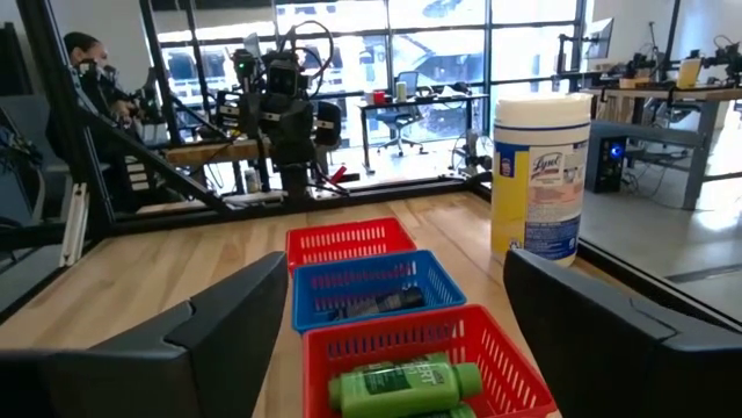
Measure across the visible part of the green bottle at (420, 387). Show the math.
True span ~ 10.9 cm
Edge pixels: (329, 397), (481, 382)
Span in the image = sqrt((481 - 329)**2 + (397 - 382)**2) = 153 px
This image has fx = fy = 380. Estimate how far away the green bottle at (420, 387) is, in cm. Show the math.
Distance from the camera = focal length * true span / span in the image = 380 * 10.9 / 153 = 27.1 cm
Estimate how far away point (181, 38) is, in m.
3.890
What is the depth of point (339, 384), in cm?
27.9
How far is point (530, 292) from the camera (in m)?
0.093
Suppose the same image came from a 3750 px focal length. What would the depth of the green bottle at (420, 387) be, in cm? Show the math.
Distance from the camera = focal length * true span / span in the image = 3750 * 10.9 / 153 = 267.2 cm
